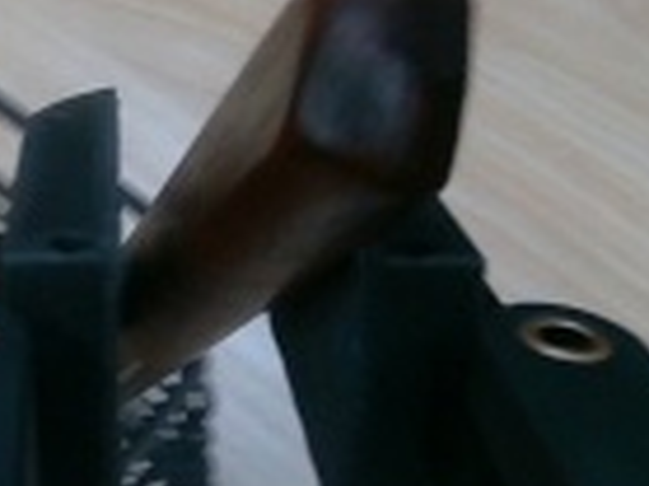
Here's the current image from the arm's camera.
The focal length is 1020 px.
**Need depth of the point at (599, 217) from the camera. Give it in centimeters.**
Looks like 31.3 centimeters.

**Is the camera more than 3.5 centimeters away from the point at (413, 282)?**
Yes

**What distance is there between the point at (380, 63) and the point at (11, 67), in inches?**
I'd say 11.2 inches.

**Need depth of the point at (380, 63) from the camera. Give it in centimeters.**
Maybe 6.6 centimeters.

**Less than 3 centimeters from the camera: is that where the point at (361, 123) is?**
No

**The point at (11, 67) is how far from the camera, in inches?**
That's 12.8 inches.

